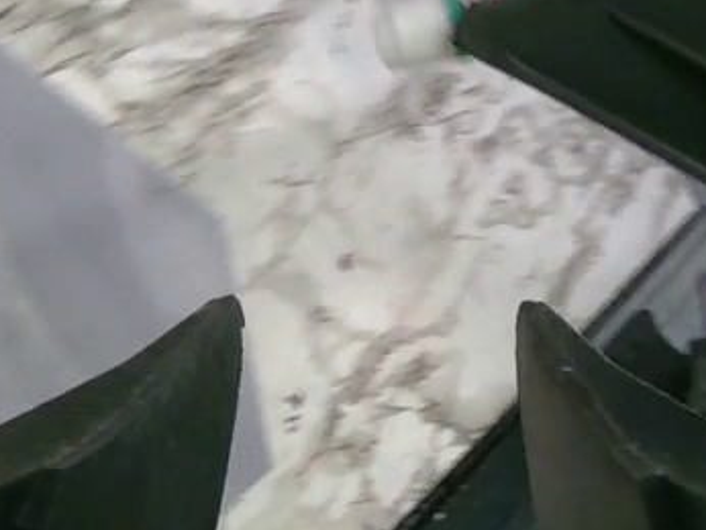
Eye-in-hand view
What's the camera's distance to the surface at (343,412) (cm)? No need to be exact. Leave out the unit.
43
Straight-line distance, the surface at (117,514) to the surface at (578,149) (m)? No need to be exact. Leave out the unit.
0.58
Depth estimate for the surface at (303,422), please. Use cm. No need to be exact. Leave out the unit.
40
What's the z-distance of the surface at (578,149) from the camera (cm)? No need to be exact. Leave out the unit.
62
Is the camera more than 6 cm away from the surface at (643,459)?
yes
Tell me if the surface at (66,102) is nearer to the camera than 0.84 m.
yes
